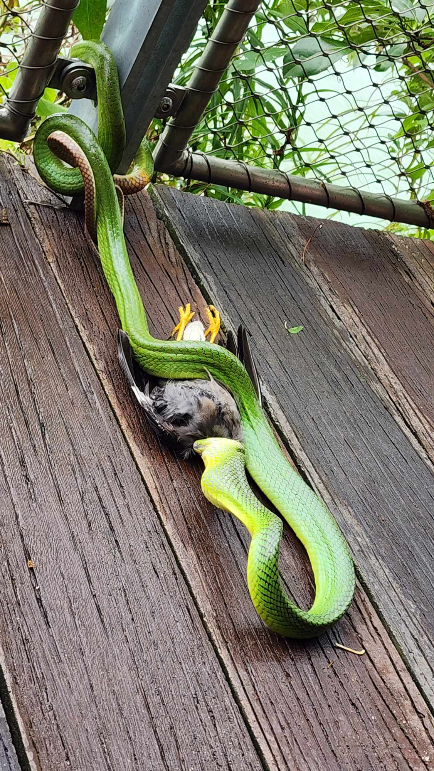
Query: How far does the camera sit from the green leaf @ 311,57?
Result: Around 160 centimetres.
Query: Along the viewing direction, how far away is the point at 142,377?
Result: Around 127 centimetres.
Query: how far away is the point at 184,610 from the camera in this shot
Result: Around 109 centimetres.
Query: how far away is the point at 326,454 from the camera in this shot
Result: Around 131 centimetres.
Query: Looking at this photo, what's the depth of the point at 417,653?
Result: Around 115 centimetres.
